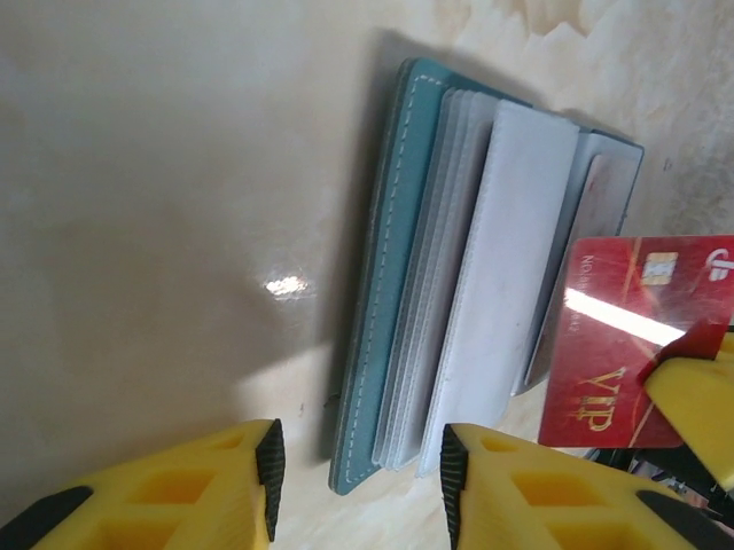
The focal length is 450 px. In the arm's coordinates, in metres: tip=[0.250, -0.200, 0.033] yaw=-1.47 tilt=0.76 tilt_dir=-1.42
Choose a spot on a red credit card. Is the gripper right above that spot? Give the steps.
Red credit card: pixel (646, 300)
Spot straight below the gripper: (303, 396)
Offset right in the image: about 0.103 m
Offset up in the image: about 0.007 m
Image right, in the arm's axes = (cos(yaw), sin(yaw)) = (cos(-1.47), sin(-1.47)) = (0.101, -0.995)
Image up, in the arm's axes = (-sin(yaw), cos(yaw)) = (0.995, 0.101)
Move = offset right * image right + offset up * image up = 0.103 * (0.101, -0.995) + 0.007 * (0.995, 0.101) = (0.017, -0.102) m
Target = tip + move = (0.250, -0.200) + (0.017, -0.102) = (0.267, -0.302) m
Length of the move = sqrt(0.017^2 + (-0.102)^2) = 0.103 m
Lined up (within 0.02 m)? 0.103 >= 0.02, so no
